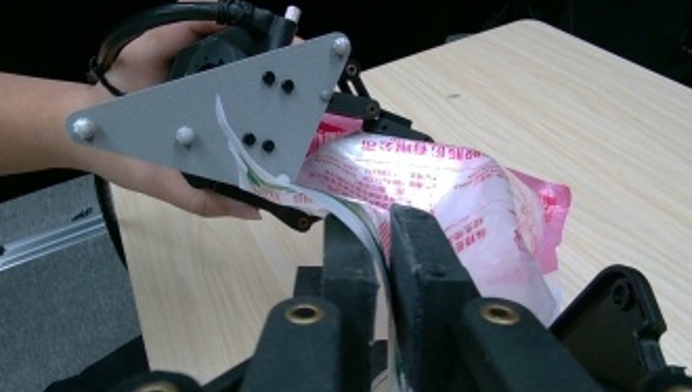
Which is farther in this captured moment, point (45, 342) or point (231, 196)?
point (45, 342)

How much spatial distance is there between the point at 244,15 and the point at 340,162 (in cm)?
8.2

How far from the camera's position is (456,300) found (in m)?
0.074

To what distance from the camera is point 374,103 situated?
0.785ft

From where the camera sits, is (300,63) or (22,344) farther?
(22,344)

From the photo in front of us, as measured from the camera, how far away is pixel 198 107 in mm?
139

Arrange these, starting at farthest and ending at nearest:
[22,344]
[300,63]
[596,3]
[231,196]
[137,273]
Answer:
1. [596,3]
2. [22,344]
3. [137,273]
4. [231,196]
5. [300,63]

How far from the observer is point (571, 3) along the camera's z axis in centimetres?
143.9

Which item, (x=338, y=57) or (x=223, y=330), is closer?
(x=338, y=57)

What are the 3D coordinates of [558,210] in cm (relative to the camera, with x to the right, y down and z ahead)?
(10.2, 0.7, 22.0)

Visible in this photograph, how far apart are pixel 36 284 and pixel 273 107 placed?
1291 mm

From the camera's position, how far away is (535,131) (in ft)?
1.540

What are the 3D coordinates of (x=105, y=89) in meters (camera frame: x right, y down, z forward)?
(-0.116, -0.052, 0.220)

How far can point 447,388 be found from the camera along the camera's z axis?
76 mm

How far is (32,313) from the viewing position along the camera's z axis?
1.083 metres

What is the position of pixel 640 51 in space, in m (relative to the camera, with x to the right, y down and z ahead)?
(0.890, -0.437, 1.403)

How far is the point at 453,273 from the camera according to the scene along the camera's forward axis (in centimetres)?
7.6

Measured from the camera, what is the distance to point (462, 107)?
1.674 ft

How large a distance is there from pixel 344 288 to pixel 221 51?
134 mm

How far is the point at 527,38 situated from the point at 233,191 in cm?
53.9

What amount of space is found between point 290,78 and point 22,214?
1526 millimetres

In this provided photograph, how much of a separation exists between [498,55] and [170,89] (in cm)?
53.5

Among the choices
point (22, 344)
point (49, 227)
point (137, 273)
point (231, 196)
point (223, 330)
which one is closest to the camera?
point (231, 196)
